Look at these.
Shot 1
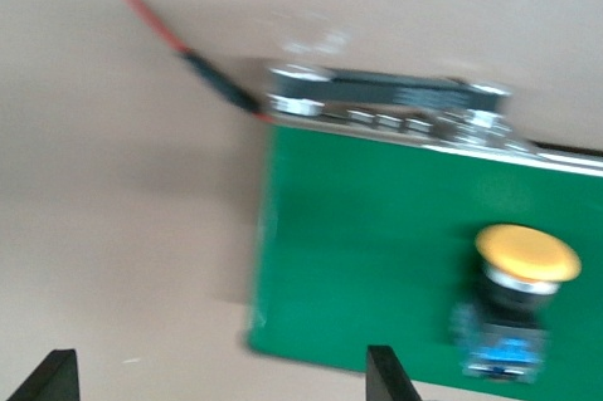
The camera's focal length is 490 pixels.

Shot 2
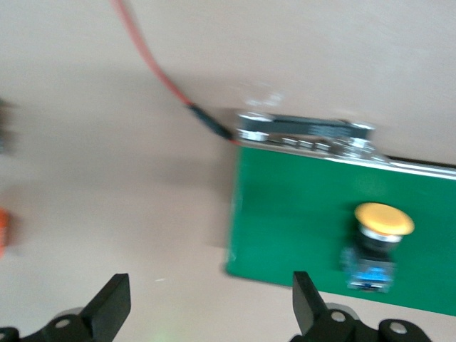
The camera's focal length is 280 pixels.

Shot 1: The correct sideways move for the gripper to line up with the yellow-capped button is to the right.
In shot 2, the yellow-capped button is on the right.
